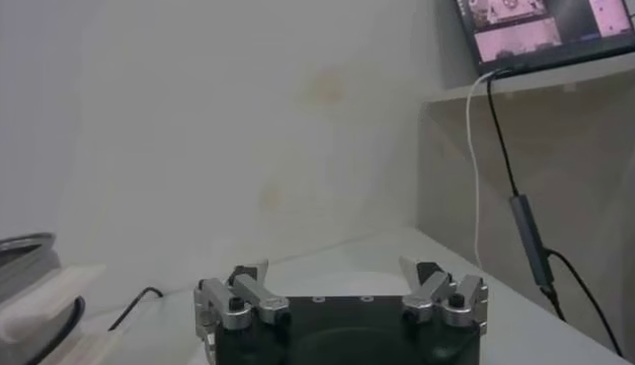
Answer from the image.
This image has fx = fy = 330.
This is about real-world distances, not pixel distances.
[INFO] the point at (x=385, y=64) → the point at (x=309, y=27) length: 17 centimeters
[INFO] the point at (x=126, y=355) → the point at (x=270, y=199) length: 35 centimeters
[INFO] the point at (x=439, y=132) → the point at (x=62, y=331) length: 71 centimeters
